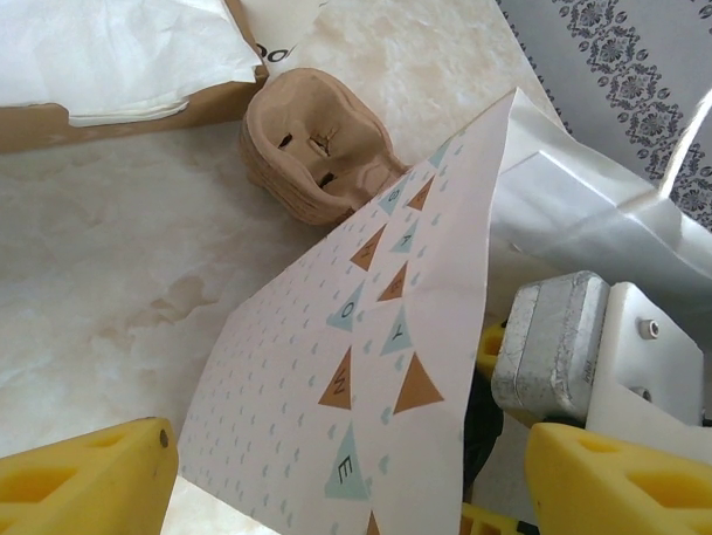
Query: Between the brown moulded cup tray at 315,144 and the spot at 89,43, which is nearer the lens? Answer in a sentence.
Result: Measured from the camera, the closer of the spot at 89,43 and the brown moulded cup tray at 315,144 is the spot at 89,43.
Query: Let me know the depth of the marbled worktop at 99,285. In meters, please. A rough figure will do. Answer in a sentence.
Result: The marbled worktop at 99,285 sits 0.30 m from the camera.
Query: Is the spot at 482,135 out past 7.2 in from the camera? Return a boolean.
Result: false
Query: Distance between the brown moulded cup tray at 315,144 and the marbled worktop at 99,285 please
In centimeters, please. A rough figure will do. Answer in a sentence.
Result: The segment joining the brown moulded cup tray at 315,144 and the marbled worktop at 99,285 has a length of 20 cm.
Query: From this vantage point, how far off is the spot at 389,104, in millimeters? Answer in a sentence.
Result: The spot at 389,104 has a depth from the camera of 493 mm.
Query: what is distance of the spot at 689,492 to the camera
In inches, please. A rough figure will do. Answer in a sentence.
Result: Measured from the camera, the spot at 689,492 is 3 in away.
